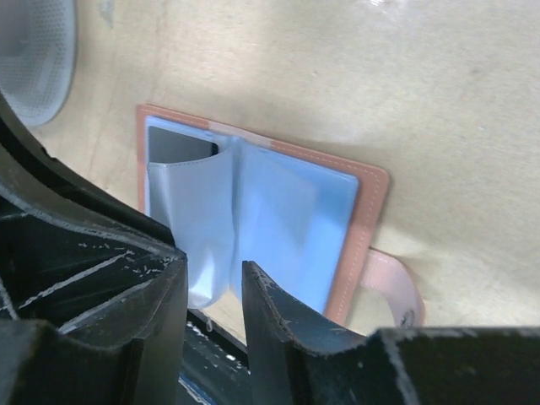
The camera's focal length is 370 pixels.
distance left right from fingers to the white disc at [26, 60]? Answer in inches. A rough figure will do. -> 6 inches left.
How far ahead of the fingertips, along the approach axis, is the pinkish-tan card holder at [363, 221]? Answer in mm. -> 32 millimeters.
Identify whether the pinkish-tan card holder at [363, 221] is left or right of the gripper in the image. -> Right.
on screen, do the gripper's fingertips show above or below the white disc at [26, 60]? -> Below.
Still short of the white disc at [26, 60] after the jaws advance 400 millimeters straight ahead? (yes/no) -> No.
